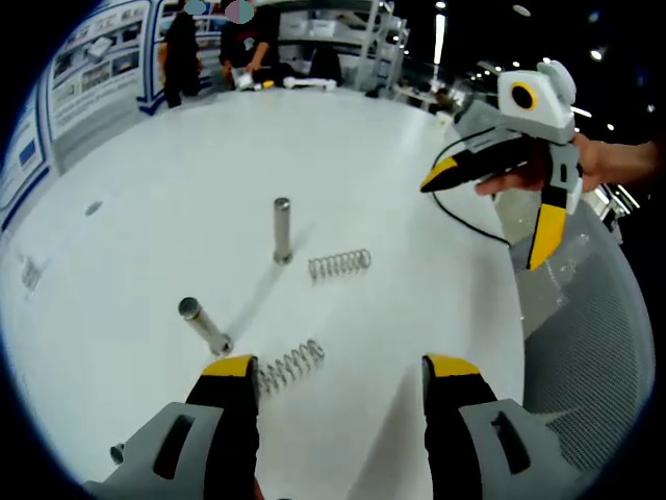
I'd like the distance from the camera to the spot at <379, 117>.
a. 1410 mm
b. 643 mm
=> b. 643 mm
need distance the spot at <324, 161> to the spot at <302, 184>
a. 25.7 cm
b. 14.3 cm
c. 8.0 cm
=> c. 8.0 cm
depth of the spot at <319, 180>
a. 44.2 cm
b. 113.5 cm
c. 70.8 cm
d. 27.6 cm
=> d. 27.6 cm
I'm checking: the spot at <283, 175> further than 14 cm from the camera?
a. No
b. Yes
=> b. Yes
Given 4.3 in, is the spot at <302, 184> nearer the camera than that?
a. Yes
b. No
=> b. No
